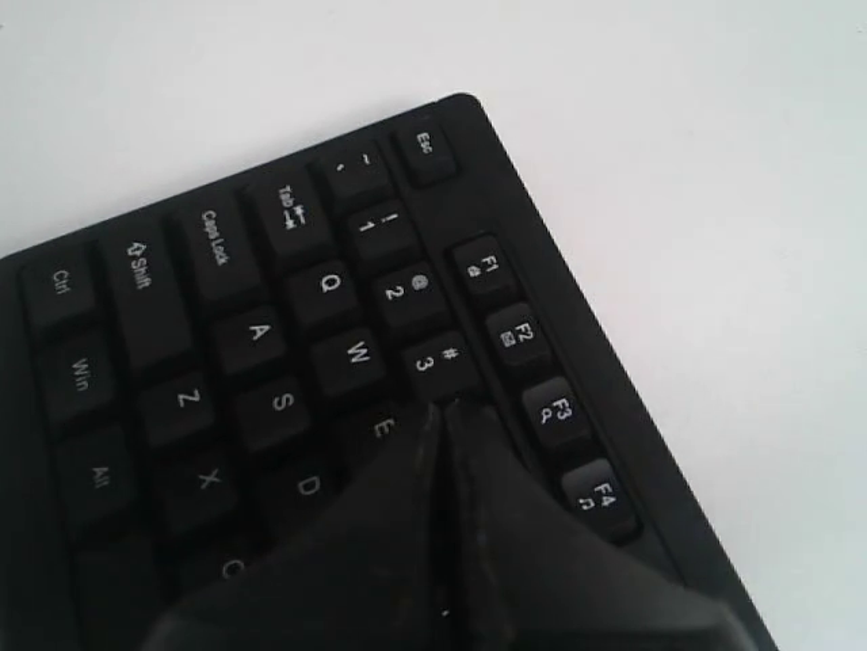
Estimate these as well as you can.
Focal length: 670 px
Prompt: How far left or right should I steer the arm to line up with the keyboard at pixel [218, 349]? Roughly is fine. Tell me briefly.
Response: Approximately 51 millimeters to the left.

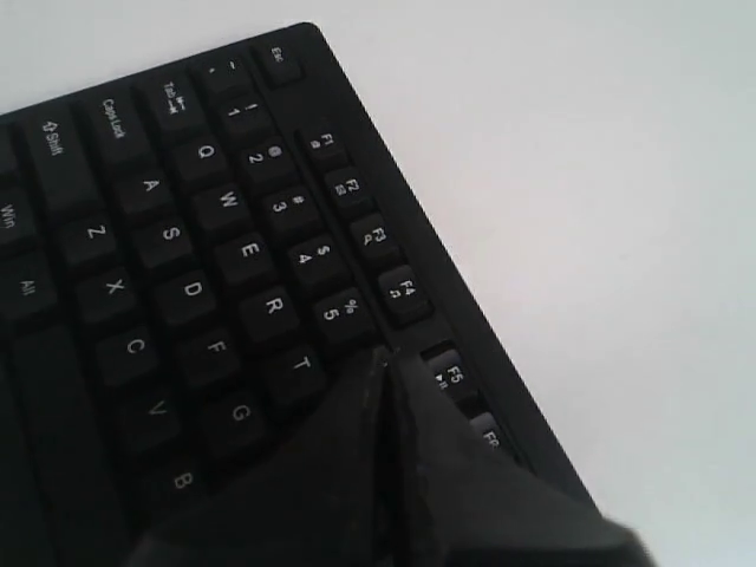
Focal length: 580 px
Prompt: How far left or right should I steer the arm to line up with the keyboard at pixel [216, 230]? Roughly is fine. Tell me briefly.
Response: Approximately 50 millimeters to the left.

